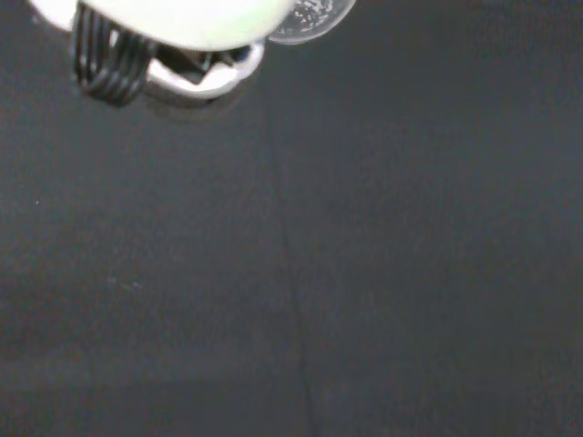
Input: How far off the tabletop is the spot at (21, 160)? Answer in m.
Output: 0.000 meters
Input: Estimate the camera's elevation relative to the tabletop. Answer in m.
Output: 0.314 meters
